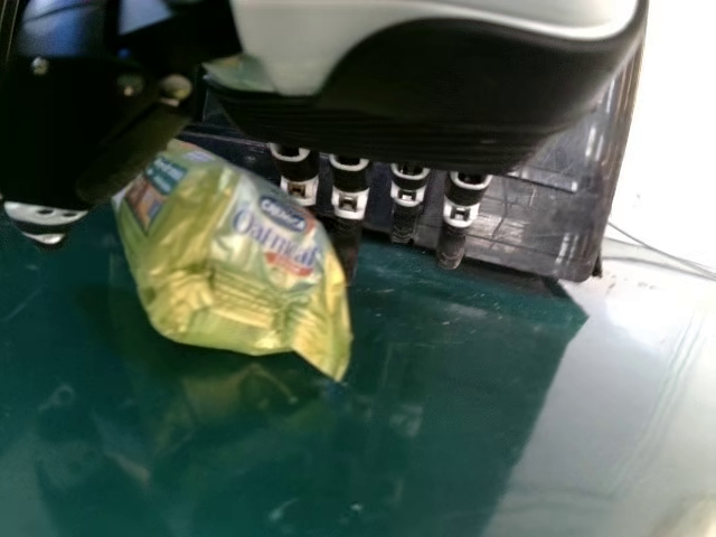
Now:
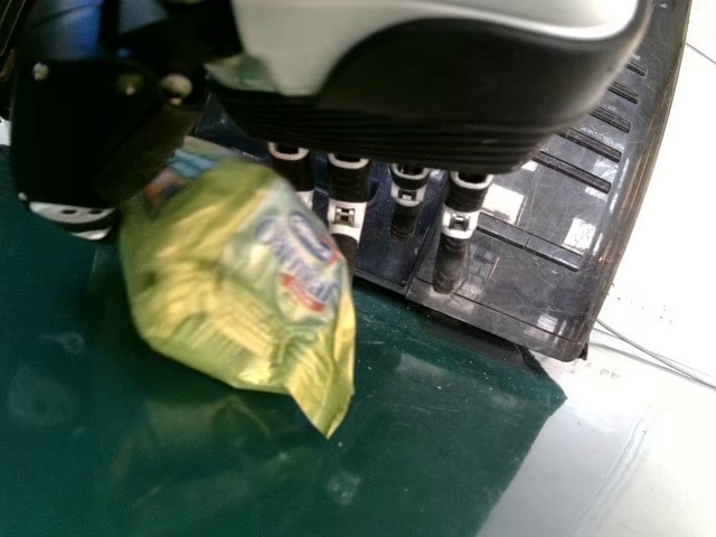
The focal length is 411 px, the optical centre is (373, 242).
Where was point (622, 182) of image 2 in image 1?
[606, 101]
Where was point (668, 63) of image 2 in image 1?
out of view
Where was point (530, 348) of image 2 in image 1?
[541, 274]
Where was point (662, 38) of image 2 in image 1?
out of view
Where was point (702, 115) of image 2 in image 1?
[697, 18]
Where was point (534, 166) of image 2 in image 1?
hidden
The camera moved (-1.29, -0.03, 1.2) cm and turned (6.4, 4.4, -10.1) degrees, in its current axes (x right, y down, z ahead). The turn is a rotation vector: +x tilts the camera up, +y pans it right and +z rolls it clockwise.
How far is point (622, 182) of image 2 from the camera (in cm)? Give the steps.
Same point in image 1: (606, 101)
Lens distortion: too large to triangulate
Depth ≈ 18.3 cm
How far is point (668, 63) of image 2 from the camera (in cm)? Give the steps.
Same point in image 1: out of view, so can't triangulate
Depth ≈ 17.2 cm
